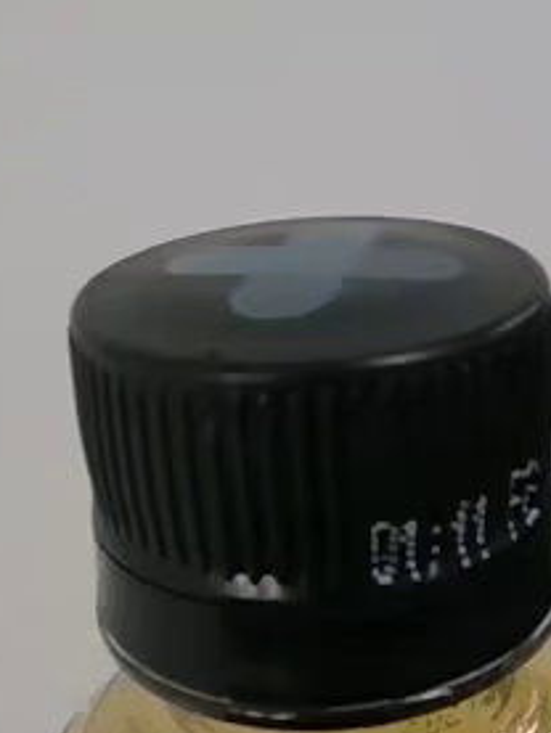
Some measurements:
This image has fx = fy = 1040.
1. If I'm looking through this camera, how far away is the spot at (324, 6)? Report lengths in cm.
33.2
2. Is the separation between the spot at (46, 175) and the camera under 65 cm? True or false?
True.
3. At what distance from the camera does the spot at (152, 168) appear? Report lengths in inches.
12.1
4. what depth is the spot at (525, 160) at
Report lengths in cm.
37.6
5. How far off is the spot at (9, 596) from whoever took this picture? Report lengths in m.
0.289
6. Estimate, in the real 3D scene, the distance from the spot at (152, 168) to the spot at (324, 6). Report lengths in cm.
7.6
